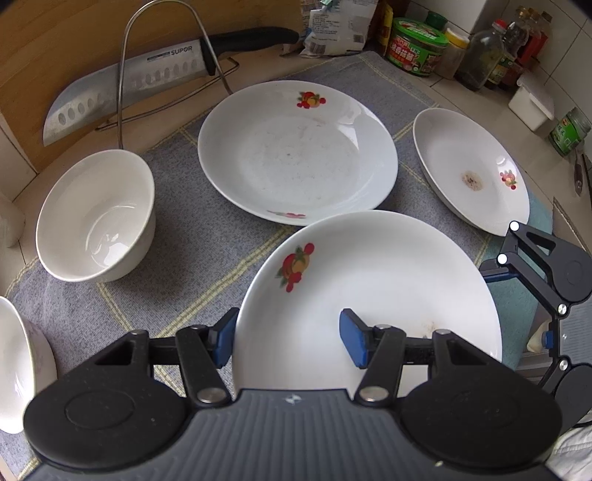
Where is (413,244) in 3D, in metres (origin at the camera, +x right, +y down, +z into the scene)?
(0.077, -0.002, 0.165)

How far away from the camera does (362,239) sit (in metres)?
0.165

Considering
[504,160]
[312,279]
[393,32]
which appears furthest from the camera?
[393,32]

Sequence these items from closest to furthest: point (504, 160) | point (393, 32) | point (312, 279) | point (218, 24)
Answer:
1. point (312, 279)
2. point (218, 24)
3. point (504, 160)
4. point (393, 32)

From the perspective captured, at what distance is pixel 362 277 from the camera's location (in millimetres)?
169

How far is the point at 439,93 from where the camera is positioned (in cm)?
36.2

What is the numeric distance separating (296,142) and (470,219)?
0.192 m

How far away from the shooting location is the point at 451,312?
6.35 inches

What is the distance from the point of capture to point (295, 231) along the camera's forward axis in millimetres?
229

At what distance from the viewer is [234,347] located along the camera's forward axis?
0.122 m

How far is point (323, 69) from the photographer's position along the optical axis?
1.084 feet

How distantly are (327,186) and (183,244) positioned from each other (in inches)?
5.31

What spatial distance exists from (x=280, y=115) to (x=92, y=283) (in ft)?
0.815

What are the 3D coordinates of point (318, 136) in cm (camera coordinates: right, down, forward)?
(2.6, -11.6, 26.8)

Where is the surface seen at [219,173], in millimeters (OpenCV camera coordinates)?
(-60, -61, 214)

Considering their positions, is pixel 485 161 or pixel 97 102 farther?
pixel 485 161

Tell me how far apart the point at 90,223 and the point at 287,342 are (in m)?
0.199

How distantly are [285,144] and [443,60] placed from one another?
390 millimetres

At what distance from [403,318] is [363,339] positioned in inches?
2.77

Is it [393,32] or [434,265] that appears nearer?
[434,265]

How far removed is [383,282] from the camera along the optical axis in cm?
17.0

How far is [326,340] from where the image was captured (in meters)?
0.156
